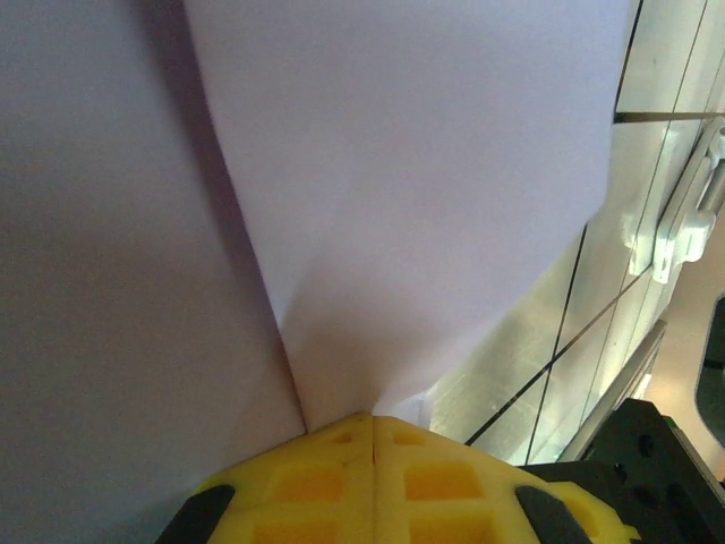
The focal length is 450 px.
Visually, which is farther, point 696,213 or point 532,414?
point 696,213

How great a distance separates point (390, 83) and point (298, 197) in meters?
0.024

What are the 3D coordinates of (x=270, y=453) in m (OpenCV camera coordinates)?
(-0.015, 0.030, 0.074)

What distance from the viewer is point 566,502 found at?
115mm

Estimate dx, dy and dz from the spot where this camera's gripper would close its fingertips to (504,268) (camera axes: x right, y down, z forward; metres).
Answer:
(0.038, -0.036, 0.029)

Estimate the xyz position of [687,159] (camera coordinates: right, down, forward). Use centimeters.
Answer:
(22.2, -7.9, 30.2)

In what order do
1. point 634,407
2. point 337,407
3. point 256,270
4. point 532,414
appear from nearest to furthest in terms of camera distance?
point 256,270
point 337,407
point 634,407
point 532,414

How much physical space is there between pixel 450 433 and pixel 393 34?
0.108 m

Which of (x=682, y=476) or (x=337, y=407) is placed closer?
(x=337, y=407)

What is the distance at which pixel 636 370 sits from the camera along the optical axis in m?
0.460

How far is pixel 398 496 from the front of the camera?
2.44 inches

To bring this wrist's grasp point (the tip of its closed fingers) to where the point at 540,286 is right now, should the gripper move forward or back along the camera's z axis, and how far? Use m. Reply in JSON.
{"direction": "forward", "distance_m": 0.059}

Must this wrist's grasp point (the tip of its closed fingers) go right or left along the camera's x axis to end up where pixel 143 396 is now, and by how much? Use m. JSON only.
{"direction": "left", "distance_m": 0.028}

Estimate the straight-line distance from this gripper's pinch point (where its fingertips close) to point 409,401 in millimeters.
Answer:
17

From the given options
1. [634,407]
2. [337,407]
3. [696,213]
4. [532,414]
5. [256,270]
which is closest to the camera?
[256,270]

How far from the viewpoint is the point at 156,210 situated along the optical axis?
0.049 m

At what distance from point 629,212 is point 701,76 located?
105 millimetres

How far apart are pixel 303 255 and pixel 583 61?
105 millimetres

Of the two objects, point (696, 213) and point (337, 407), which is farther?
point (696, 213)

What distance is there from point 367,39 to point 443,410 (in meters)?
0.096

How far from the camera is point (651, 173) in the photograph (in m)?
0.230

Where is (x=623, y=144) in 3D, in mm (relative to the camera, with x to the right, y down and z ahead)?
(105, -52, 177)

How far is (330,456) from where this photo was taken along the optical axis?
0.238 ft

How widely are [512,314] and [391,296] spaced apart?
0.224 feet

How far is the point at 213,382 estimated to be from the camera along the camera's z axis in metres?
0.062

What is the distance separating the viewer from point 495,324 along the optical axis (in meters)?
0.132

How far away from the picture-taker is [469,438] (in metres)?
0.146
